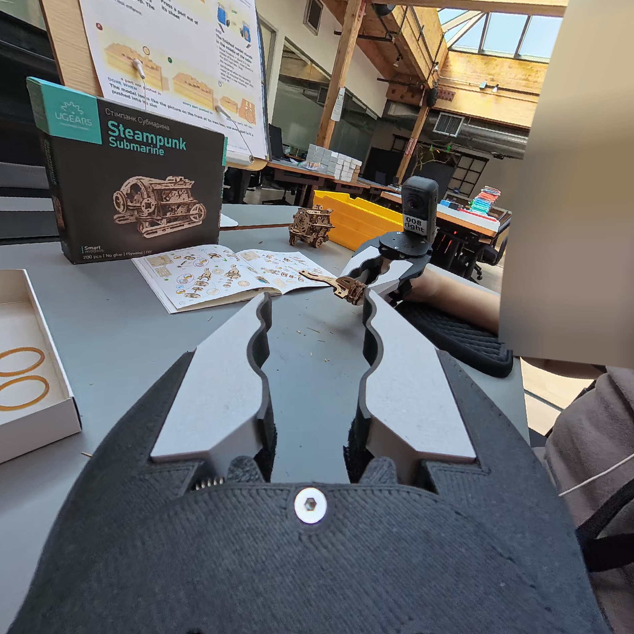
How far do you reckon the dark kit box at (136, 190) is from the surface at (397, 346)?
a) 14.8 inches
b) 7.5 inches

a)

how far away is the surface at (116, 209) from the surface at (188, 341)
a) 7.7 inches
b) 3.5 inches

a)

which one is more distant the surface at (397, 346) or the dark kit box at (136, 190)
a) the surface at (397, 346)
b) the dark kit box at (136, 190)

b)

